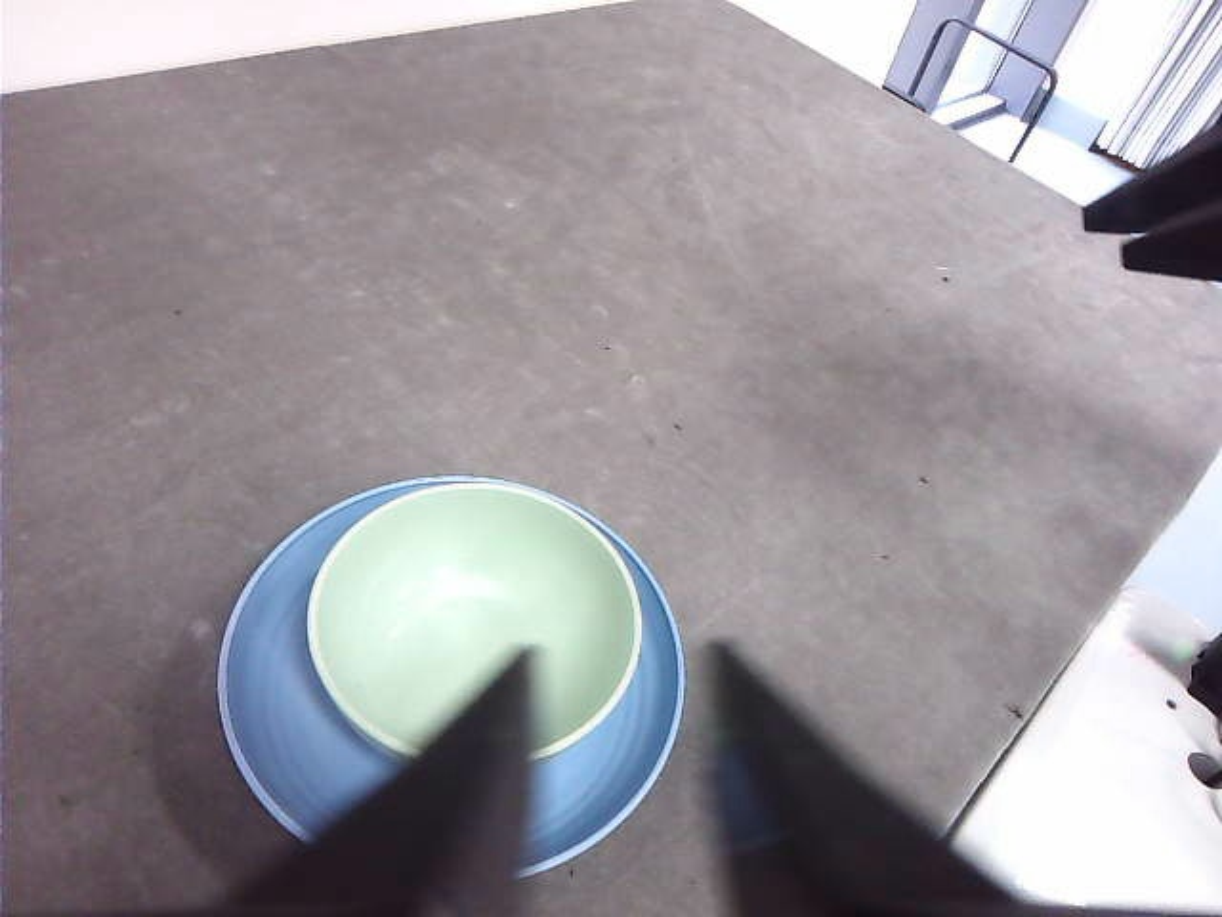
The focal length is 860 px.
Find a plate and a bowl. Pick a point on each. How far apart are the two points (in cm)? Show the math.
Plate: at (308, 765), depth ≈ 32.9 cm
Bowl: at (461, 574), depth ≈ 41.6 cm
Gap across the image ≈ 7.3 cm
Depth gap = 41.6 - 32.9 = 8.7 cm
Distance = sqrt(gap across the image^2 + depth gap^2) = sqrt(7.3^2 + 8.7^2) = 11.4 cm
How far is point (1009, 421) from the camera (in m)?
0.63
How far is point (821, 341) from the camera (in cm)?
64.7
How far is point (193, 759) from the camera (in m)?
0.35
